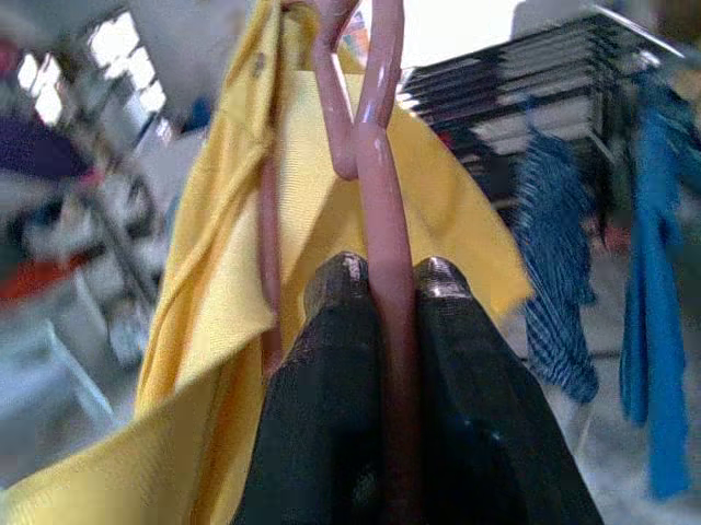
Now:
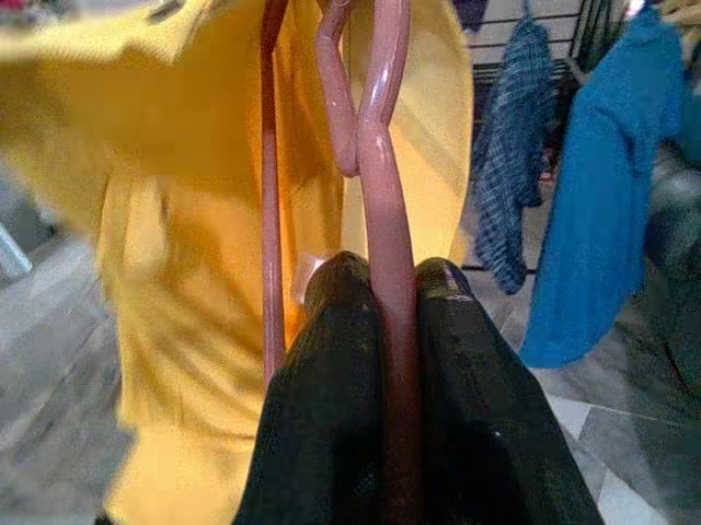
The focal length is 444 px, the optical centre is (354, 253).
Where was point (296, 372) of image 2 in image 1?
on the gripper
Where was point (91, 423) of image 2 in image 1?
out of view
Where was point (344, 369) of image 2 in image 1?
on the gripper
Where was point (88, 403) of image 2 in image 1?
out of view
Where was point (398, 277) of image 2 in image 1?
moved
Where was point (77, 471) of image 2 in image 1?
out of view
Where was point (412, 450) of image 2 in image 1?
on the gripper
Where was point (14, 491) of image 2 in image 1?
out of view
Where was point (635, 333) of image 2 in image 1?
out of view
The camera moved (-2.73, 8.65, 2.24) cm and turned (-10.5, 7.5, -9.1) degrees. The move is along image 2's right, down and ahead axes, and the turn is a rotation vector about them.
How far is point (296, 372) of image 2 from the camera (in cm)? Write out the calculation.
In image 1: it moves with the camera, so can't triangulate
Estimated depth ≈ 6.0 cm
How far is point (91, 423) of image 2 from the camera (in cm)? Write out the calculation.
In image 1: out of view, so can't triangulate
Estimated depth ≈ 104.9 cm
